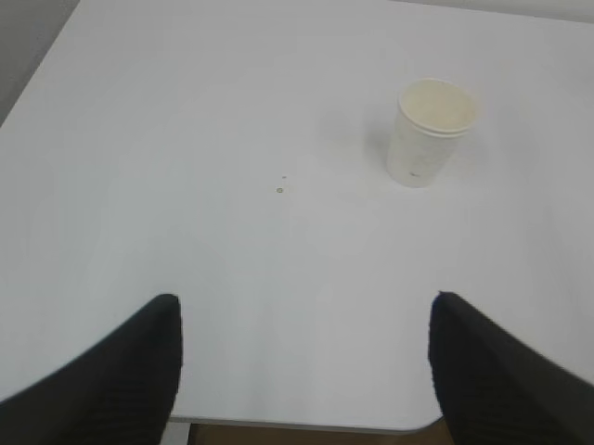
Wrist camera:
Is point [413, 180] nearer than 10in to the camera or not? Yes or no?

no

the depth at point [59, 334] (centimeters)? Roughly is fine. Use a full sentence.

Point [59, 334] lies at roughly 34cm from the camera.

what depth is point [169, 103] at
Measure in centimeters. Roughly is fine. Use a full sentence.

Point [169, 103] sits 51cm from the camera.

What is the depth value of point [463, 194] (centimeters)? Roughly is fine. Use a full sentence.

From where the picture was taken, point [463, 194] is about 46cm away.

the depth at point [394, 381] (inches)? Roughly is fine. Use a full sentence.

The distance from the camera to point [394, 381] is 13in.

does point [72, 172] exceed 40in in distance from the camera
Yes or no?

no

